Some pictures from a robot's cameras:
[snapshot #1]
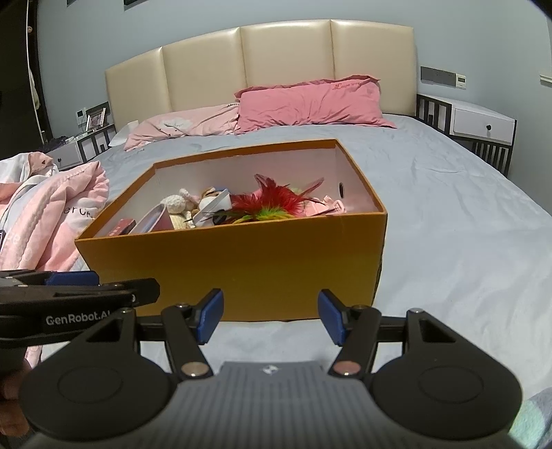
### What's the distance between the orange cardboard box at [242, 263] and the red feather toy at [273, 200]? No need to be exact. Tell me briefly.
Close to 11 cm.

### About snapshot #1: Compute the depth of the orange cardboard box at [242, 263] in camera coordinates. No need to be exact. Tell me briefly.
Roughly 20 cm.

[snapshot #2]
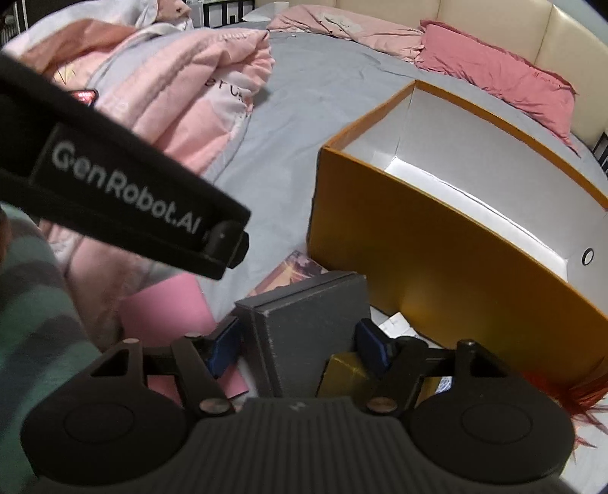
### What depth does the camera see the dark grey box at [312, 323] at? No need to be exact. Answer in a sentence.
I'd estimate 13 cm.

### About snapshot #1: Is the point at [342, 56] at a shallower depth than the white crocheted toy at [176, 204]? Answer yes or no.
no

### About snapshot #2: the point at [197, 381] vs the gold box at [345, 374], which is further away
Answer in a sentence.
My answer is the gold box at [345, 374].

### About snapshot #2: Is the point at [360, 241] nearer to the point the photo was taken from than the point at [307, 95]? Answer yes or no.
yes

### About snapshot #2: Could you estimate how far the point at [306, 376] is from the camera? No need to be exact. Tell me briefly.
About 13 cm from the camera.

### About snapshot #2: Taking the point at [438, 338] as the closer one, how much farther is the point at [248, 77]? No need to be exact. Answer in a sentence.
It's 16 cm farther away.

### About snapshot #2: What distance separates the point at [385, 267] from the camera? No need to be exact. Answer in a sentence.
The camera is 19 cm from the point at [385, 267].

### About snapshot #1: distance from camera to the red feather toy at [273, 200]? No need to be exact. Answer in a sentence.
The camera is 30 cm from the red feather toy at [273, 200].

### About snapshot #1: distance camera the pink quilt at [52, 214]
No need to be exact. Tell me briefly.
About 34 cm from the camera.

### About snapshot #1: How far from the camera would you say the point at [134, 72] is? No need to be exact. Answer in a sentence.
I'd estimate 120 cm.

